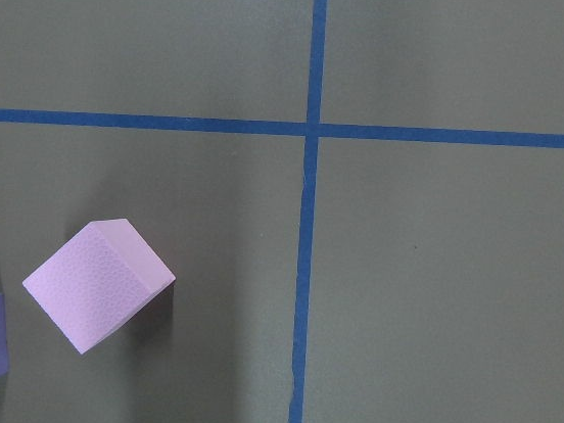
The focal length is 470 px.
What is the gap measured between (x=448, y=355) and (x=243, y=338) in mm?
152

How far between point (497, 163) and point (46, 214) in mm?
343

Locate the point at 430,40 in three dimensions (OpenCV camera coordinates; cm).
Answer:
(11.0, -12.7, 34.8)

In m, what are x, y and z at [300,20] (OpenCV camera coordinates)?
(0.014, -0.143, 0.350)

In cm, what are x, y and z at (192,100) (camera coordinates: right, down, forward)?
(-6.8, -8.4, 35.4)

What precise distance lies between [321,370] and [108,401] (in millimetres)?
165

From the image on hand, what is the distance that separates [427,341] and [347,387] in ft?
0.225

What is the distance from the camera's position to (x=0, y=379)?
1.201 feet

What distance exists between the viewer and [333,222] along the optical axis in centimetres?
35.5

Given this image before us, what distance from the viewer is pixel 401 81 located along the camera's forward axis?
0.350m

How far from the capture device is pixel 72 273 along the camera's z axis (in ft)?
0.964

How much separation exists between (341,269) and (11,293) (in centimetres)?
25.6

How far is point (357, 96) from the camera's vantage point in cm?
35.1

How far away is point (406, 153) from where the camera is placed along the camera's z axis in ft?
1.154

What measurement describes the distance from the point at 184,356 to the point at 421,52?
0.289 meters

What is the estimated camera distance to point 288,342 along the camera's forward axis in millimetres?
359

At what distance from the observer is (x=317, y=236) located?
1.166ft

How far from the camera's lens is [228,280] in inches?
14.10
